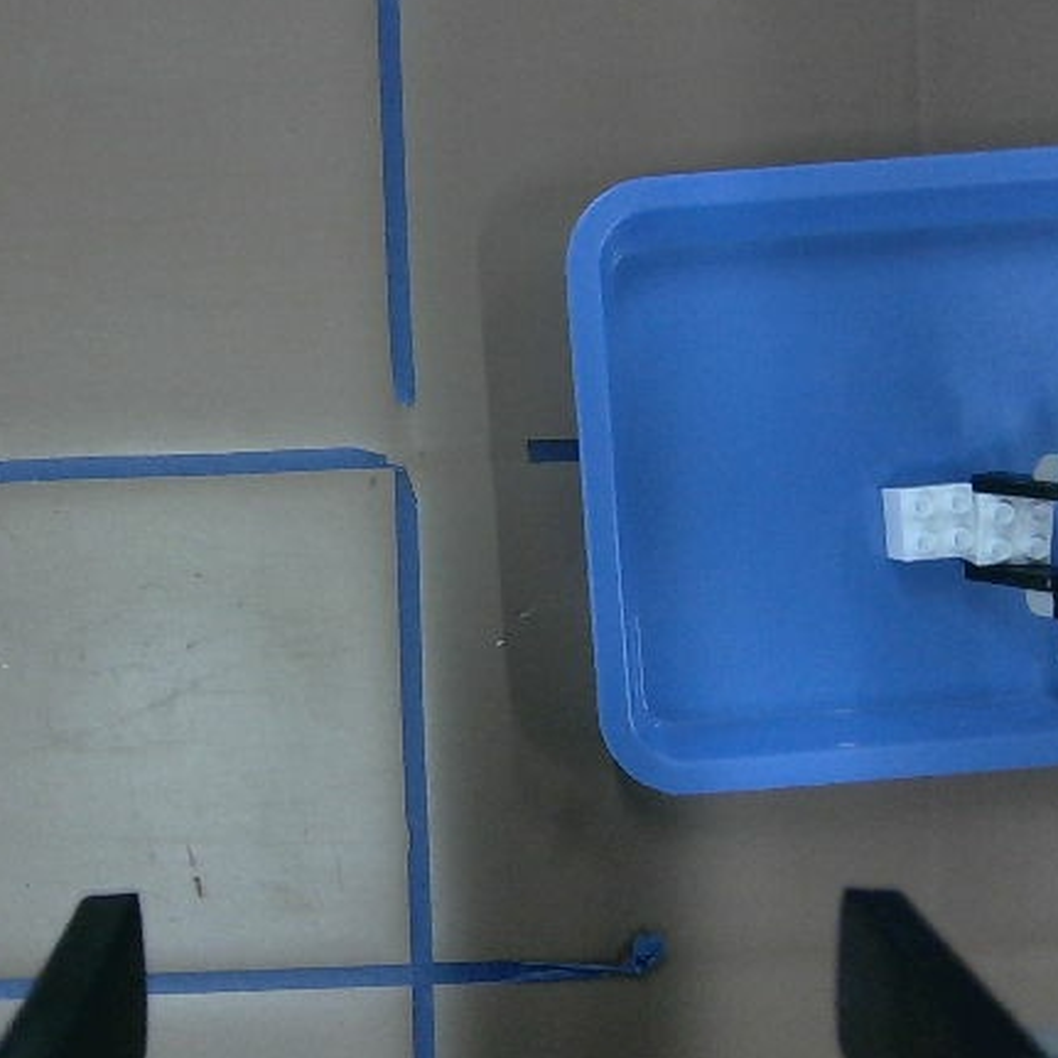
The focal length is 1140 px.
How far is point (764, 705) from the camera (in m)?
0.52
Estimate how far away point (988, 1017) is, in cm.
11.3
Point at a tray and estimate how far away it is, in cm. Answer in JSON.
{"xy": [649, 735], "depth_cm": 50.0}
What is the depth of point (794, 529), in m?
0.52
